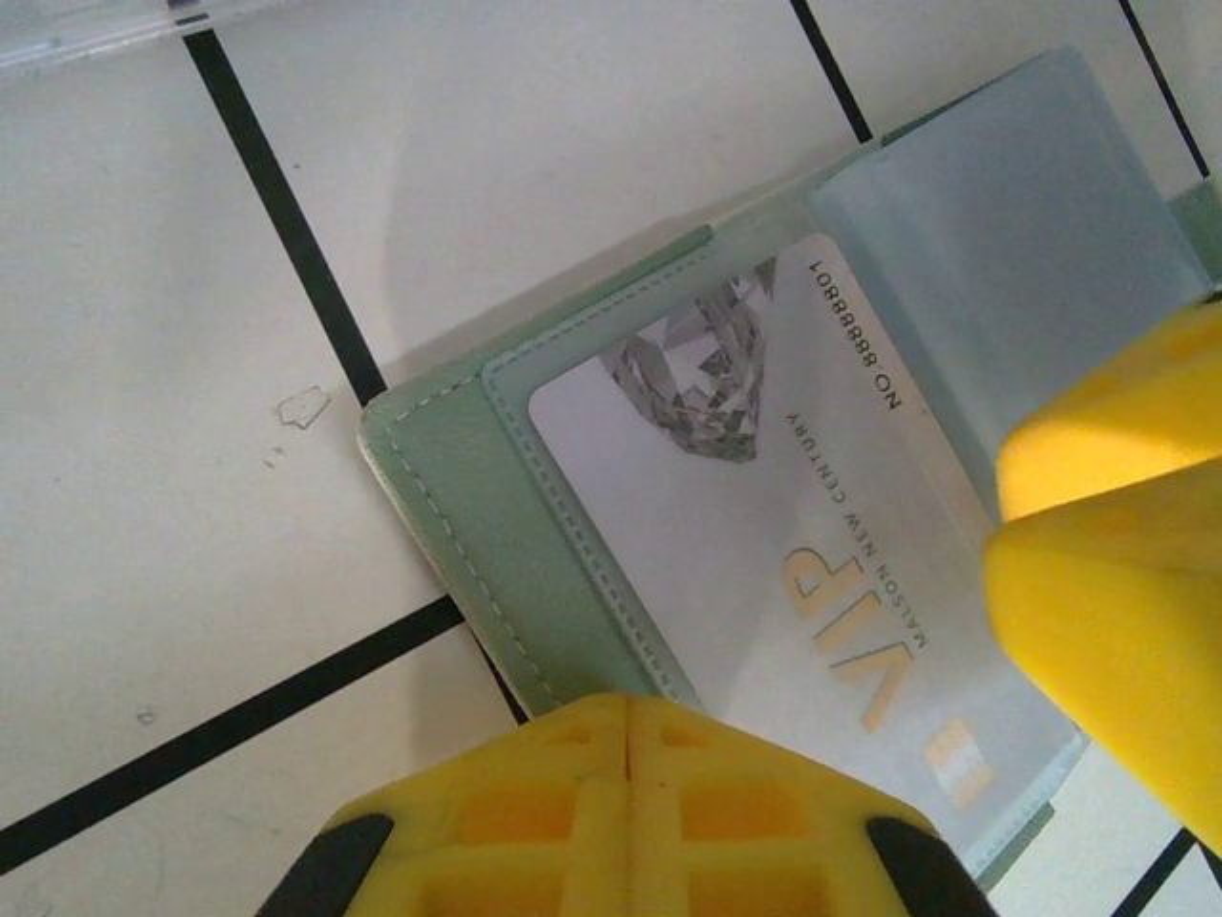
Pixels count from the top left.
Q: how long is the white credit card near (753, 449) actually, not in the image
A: 3.4 inches
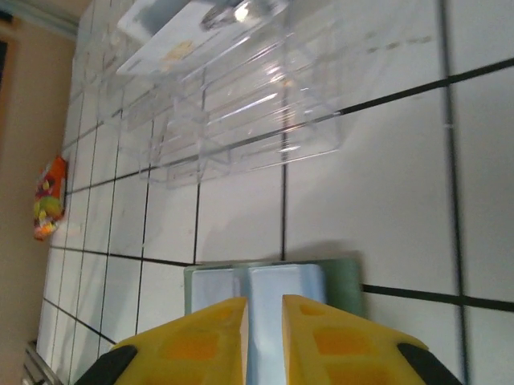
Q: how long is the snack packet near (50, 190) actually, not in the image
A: 5.5 inches
